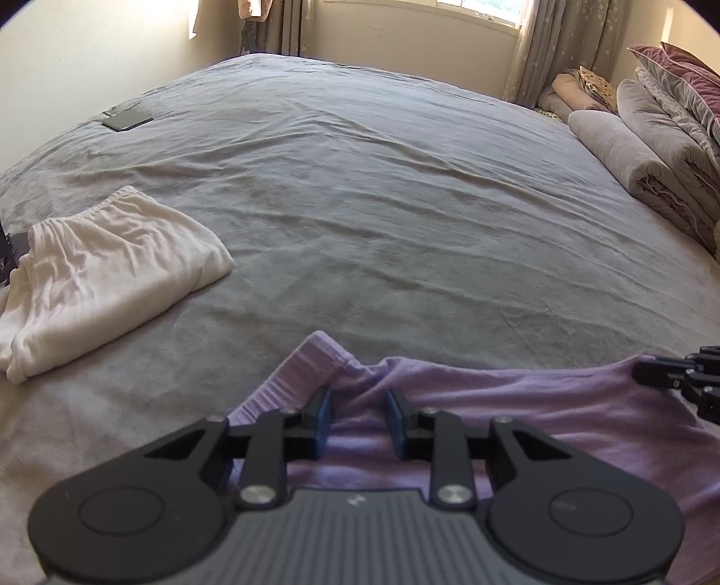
The point at (x=384, y=241) has a depth from the camera of 27.3 centimeters.
The point at (x=560, y=150) has a depth from the camera of 67.2 centimeters.
The distance between the lens and the point at (x=352, y=424) is 15.3 centimeters.
Measured in 3D, the distance from the point at (x=384, y=241) to the point at (x=586, y=560) is 26.0 centimeters.
The point at (x=586, y=560) and the point at (x=442, y=108) differ in depth, and the closer of them is the point at (x=586, y=560).
